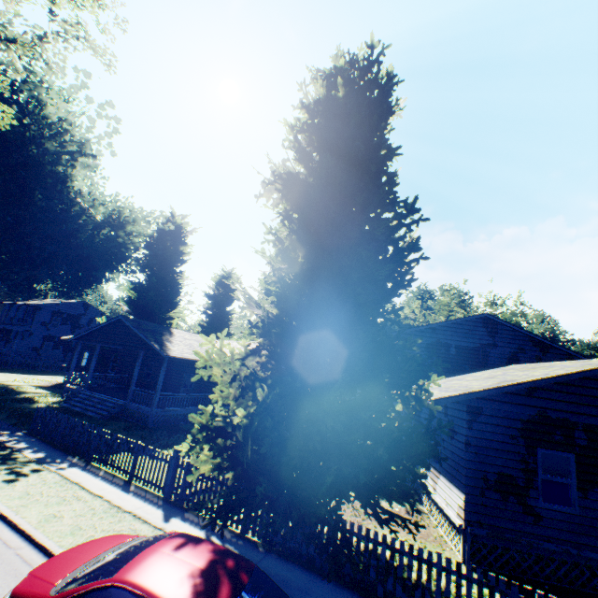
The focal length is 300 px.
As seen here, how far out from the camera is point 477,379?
1209cm

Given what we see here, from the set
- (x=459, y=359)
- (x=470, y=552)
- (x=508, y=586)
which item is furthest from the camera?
(x=459, y=359)

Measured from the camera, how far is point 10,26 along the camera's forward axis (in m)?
24.3

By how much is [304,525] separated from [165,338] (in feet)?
57.1

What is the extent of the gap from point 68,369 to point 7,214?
16.5 meters

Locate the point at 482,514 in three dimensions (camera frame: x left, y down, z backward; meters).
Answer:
(-5.44, 6.38, -8.85)

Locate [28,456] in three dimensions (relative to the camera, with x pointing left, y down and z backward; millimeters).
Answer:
(10164, 5916, -11234)

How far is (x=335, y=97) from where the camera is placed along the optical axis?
821 centimetres

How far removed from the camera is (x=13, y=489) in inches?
345

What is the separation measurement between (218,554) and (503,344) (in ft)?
67.7

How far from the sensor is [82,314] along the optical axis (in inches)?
1783

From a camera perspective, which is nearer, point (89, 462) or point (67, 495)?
point (67, 495)

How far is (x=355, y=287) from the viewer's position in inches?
282

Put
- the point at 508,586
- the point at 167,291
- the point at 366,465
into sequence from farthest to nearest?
the point at 167,291 > the point at 508,586 > the point at 366,465

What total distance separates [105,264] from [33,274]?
5985 millimetres

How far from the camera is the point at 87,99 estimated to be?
28312mm

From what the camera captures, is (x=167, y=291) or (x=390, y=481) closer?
(x=390, y=481)

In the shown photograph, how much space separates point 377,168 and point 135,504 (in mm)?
12398

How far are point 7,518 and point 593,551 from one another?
15656 mm

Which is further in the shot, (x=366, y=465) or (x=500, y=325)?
(x=500, y=325)

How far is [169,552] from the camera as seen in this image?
460 cm

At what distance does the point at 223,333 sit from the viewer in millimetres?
7445

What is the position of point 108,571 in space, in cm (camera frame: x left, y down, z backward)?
(276, 395, -434)
